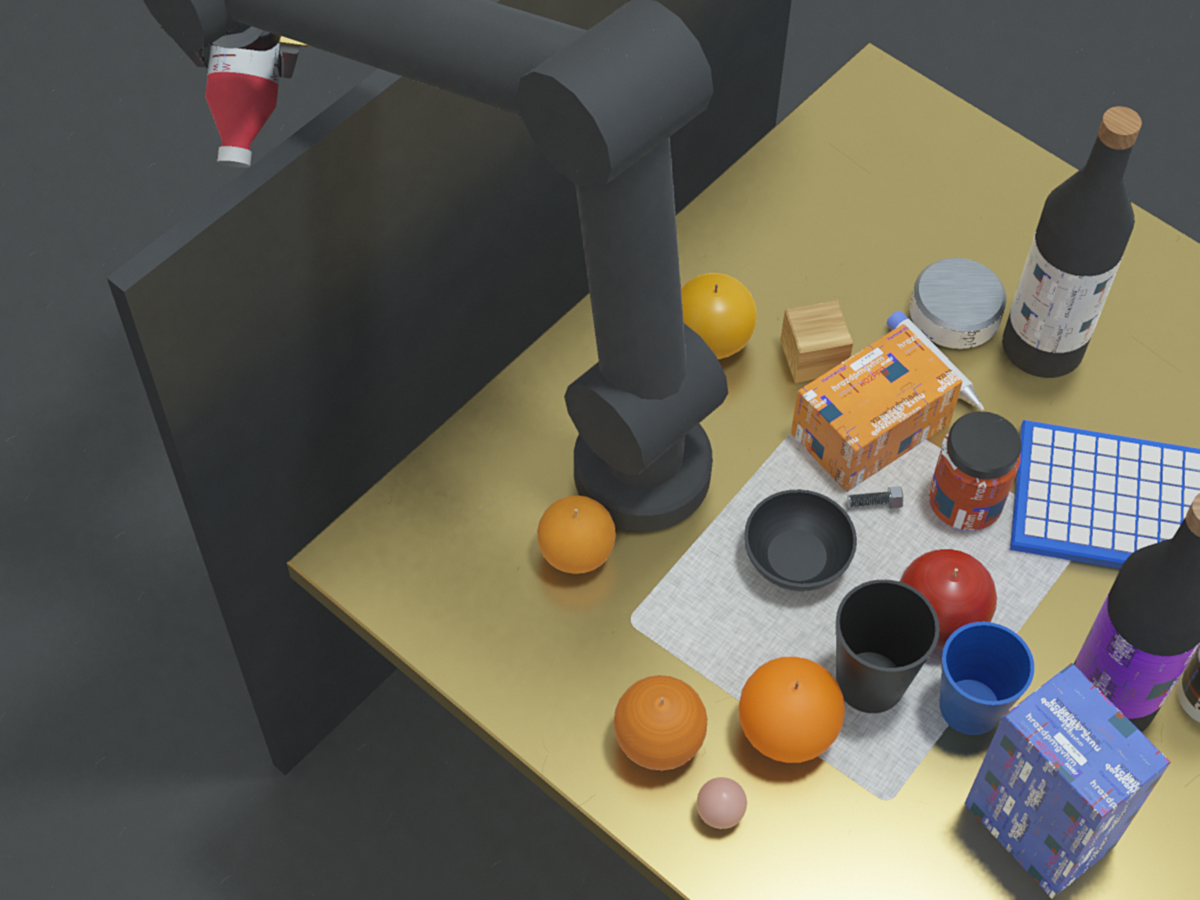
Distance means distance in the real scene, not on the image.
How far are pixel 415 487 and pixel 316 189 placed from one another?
0.286 meters

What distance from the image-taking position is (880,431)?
5.277 feet

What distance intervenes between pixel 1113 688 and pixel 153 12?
91.5 centimetres

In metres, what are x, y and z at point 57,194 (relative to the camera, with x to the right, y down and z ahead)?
(-0.754, -0.355, 2.628)

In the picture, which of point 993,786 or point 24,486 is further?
point 24,486

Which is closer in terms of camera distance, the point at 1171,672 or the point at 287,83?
the point at 1171,672

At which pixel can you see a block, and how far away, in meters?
[815, 339], 1.685 meters

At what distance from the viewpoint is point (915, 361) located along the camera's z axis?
1648mm

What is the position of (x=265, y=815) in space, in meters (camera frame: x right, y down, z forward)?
(-0.379, 0.414, 2.141)

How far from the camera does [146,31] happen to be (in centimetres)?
279.8

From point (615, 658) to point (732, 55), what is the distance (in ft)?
2.374

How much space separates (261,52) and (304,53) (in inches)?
42.35

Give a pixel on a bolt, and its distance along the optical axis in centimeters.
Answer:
(878,498), 163.8 centimeters

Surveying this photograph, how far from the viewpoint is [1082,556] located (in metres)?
1.610

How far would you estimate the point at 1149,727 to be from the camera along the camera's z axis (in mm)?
1539

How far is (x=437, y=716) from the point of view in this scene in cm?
220.8

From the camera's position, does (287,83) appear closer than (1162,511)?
No

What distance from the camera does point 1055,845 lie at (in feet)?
4.609

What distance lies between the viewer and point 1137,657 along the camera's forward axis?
1418 mm
